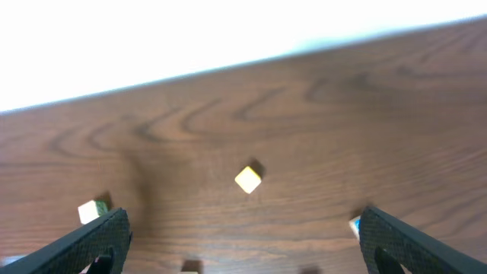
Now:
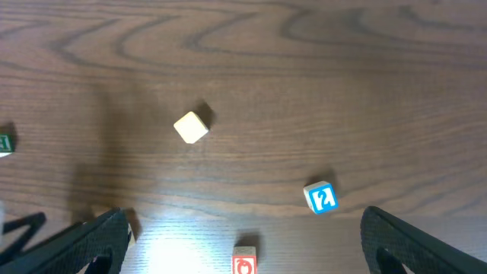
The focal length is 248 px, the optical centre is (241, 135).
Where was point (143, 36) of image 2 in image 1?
[202, 115]
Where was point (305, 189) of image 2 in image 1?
[350, 223]
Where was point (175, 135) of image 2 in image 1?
[235, 188]
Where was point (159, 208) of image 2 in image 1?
[227, 252]
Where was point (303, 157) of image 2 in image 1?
[343, 194]
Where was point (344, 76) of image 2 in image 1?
[363, 124]
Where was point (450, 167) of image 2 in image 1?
[478, 188]
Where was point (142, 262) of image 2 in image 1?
out of view
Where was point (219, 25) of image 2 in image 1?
[258, 100]
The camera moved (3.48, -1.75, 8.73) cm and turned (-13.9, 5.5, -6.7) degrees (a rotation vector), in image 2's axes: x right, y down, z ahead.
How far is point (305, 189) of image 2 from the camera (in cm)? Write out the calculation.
Same point in image 1: (350, 223)
Lens distortion: small
Without the rotation = (350, 223) rotated by (13.9, -5.5, 6.7) degrees = (311, 167)
Disparity in y = 167 - 189 = -22 px
Pixels from centre = 167 - 135 = 32 px
Depth = (focal length × move down - pixels from centre × move ahead) / disparity = (248 × (-1.75) - 32 × 8.73) / (-22) = (-434 - 279.36) / (-22) = -713.36 / (-22) = 32.4 cm
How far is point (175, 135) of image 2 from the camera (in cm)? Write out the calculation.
Same point in image 1: (235, 188)
Lens distortion: small
Without the rotation = (235, 188) rotated by (13.9, -5.5, 6.7) degrees = (209, 125)
Disparity in x = 209 - 175 = 34 px
Pixels from centre = 209 - 241 = -32 px
Depth = (focal length × move right - pixels from centre × move ahead) / disparity = (248 × 3.48 - (-32) × 8.73) / 34 = (863.04 - (-279.36)) / 34 = 1142.4 / 34 = 33.6 cm
